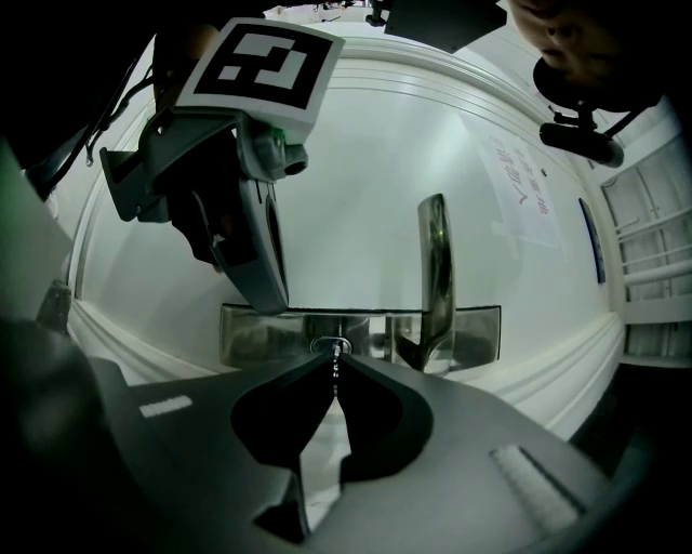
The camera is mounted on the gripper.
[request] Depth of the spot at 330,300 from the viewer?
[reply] Roughly 16.7 centimetres
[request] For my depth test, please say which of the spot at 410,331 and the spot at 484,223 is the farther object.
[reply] The spot at 484,223
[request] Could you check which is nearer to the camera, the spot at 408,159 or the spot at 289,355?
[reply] The spot at 289,355
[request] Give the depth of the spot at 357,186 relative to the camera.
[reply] Roughly 18.5 centimetres
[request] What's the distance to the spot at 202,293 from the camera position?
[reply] Roughly 15.9 centimetres
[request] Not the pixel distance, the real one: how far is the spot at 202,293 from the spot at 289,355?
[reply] Roughly 12.9 centimetres
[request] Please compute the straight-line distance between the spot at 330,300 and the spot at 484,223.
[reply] Roughly 23.3 centimetres
